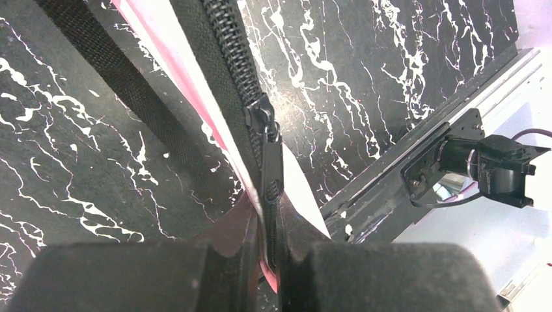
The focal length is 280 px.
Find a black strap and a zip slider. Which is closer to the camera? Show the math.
Black strap: at (69, 14), depth ≈ 26.5 cm
Zip slider: at (259, 110), depth ≈ 9.7 cm
Depths: 9.7 < 26.5
Answer: zip slider
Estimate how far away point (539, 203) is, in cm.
35.5
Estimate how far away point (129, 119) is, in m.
0.303
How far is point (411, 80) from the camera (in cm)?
44.2
